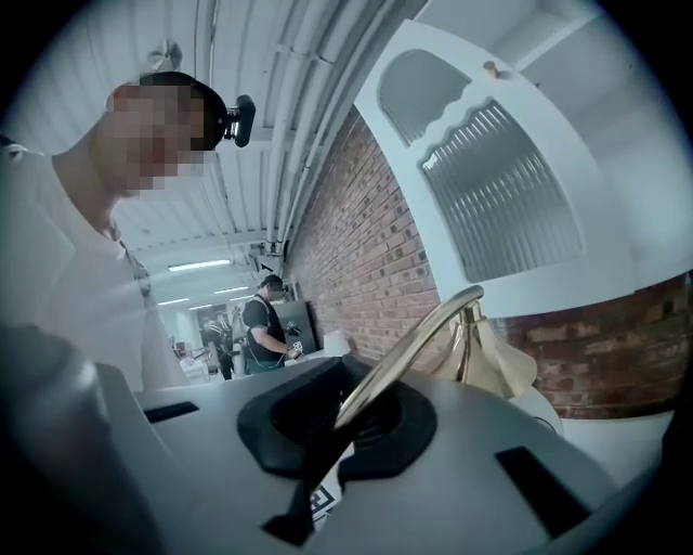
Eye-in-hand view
Tell me how far it is between the surface at (339, 321) and the surface at (358, 125). Answer in a sentence. My estimate is 161.0cm.
Find the real distance, not the image one, between the surface at (334, 164) and the surface at (309, 297). Tell me briefly. About 184.2cm, straight-line.
From where this photo was taken, how far away is the surface at (282, 249)? Tell me briefly. Maybe 300.4cm.
Checking: how far is the surface at (358, 125) from my camera right now? Answer in a sentence. The camera is 82.2cm from the surface at (358, 125).
What's the range from the camera to the surface at (364, 131)? Tell me briefly. About 79.7cm from the camera.
Which would the camera see as farther away: the surface at (309, 297) or the surface at (458, 276)? Answer in a sentence. I'd go with the surface at (309, 297).
Give the depth of the surface at (334, 164) relative to the camera. Tell me briefly. About 118.0cm.
